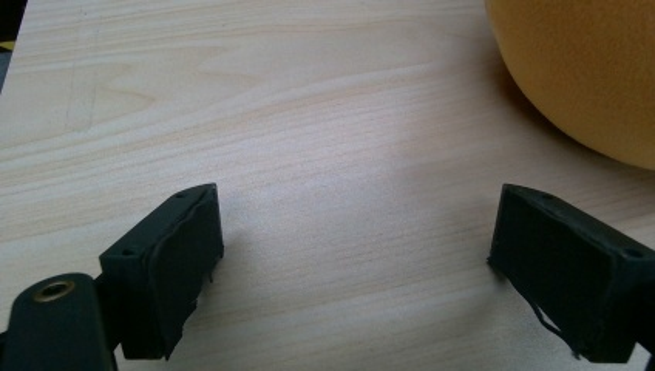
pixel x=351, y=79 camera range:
13.9 centimeters.
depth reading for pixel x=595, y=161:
12.0 centimeters.
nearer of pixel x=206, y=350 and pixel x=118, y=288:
Pixel x=118, y=288.
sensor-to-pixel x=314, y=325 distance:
9.6 centimeters.
